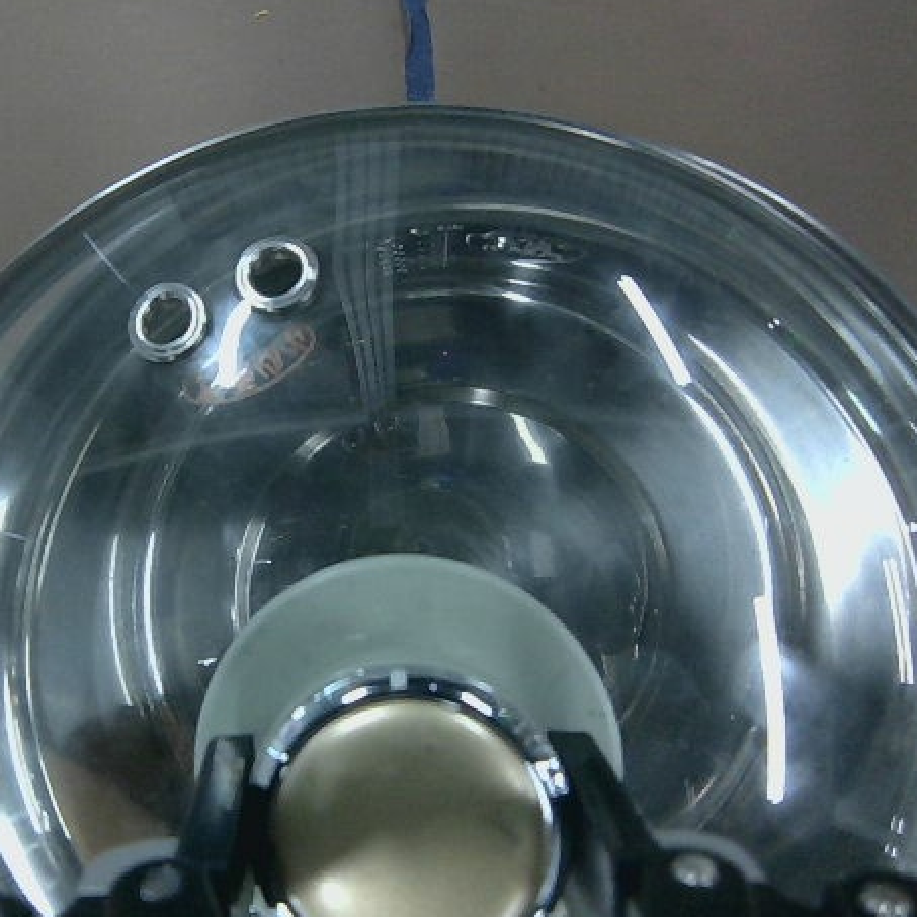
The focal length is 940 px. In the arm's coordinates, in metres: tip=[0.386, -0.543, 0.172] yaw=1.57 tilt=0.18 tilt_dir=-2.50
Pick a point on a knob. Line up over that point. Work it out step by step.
Knob: pixel (407, 814)
Where the gripper would land: (397, 786)
Offset right in the image ≈ 0.002 m
Offset up in the image ≈ 0.004 m
Image right, in the arm's axes = (cos(yaw), sin(yaw)) = (cos(1.57), sin(1.57)) = (0.001, 1.000)
Image up, in the arm's axes = (-sin(yaw), cos(yaw)) = (-1.000, 0.001)
Move = offset right × image right + offset up × image up = 0.002 × (0.001, 1.000) + 0.004 × (-1.000, 0.001) = (-0.004, 0.002) m
New position = tip + move = (0.386, -0.543) + (-0.004, 0.002) = (0.382, -0.541) m
Length of the move = √((-0.004)² + 0.002²) = 0.004 m
Lined up before moving (within 0.02 m)? 0.004 < 0.02, so yes
